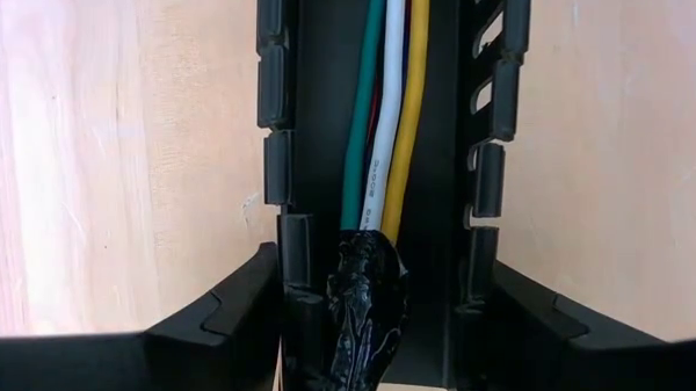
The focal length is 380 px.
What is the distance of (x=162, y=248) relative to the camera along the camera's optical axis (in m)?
0.10

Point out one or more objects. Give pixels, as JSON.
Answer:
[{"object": "cables", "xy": [379, 128]}]

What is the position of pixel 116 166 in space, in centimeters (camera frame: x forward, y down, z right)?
(10.5, -0.8, -6.6)

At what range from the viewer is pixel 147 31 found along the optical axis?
0.340ft

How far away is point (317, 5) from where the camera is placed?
99 mm

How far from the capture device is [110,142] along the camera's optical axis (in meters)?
0.10

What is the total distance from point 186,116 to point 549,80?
0.10 meters

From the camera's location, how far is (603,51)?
98 mm

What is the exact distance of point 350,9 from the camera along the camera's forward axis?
97mm

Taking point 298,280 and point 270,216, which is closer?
point 298,280

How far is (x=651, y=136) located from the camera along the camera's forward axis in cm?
9.8

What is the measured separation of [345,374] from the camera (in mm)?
72

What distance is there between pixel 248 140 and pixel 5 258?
81 millimetres

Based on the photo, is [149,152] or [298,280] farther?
[149,152]

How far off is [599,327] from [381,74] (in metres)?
0.07

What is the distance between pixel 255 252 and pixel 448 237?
52 millimetres

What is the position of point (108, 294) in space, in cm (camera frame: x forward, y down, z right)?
(10.6, 2.9, -6.9)
